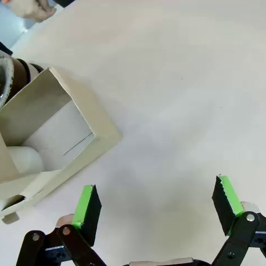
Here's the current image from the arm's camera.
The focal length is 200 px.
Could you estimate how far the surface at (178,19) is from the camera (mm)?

Approximately 243 millimeters

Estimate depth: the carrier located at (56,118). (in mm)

Approximately 269 millimeters

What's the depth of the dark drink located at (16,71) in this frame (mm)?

Approximately 213 millimeters

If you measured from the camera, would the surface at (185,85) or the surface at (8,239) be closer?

The surface at (185,85)

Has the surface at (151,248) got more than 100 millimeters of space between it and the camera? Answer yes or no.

Yes

